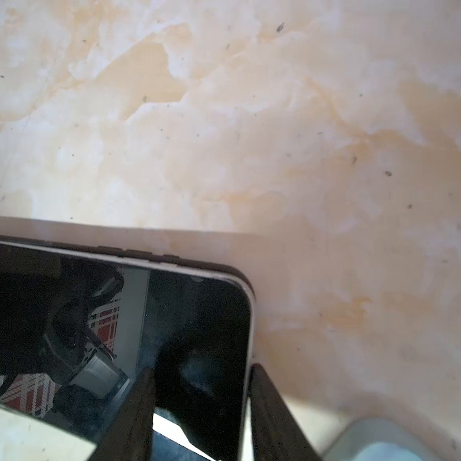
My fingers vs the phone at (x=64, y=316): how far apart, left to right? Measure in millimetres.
left by 56mm
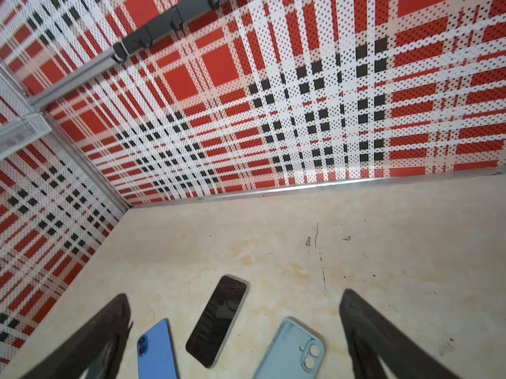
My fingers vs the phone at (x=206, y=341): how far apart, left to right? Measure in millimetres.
left by 46mm
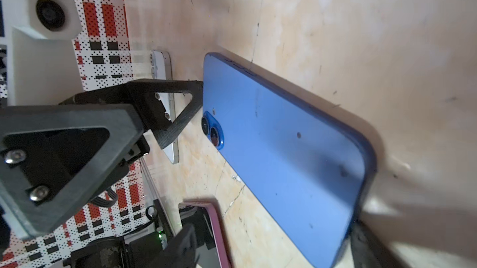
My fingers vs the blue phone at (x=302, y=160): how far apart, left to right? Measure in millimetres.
right by 17mm
